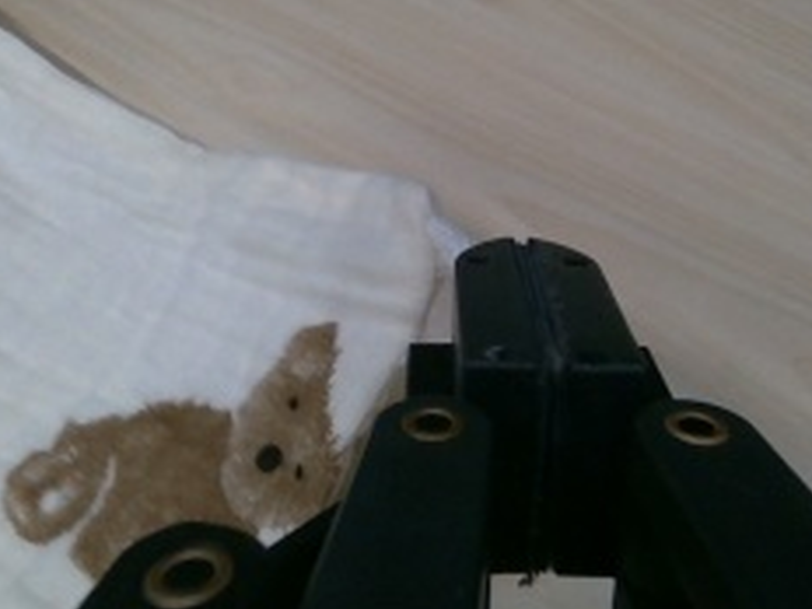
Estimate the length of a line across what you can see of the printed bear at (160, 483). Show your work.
True span ~ 6.1 cm
Opposite edges: (28, 537), (326, 416)
Span in the image = sqrt((326 - 28)**2 + (537 - 416)**2) = 322 px
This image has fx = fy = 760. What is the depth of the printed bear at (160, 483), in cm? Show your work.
Distance from the camera = focal length * true span / span in the image = 760 * 6.1 / 322 = 14.4 cm
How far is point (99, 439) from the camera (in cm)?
15.6
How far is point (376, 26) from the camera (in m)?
0.214
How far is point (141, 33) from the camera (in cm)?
21.2
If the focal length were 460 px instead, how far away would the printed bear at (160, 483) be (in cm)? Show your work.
Distance from the camera = focal length * true span / span in the image = 460 * 6.1 / 322 = 8.7 cm
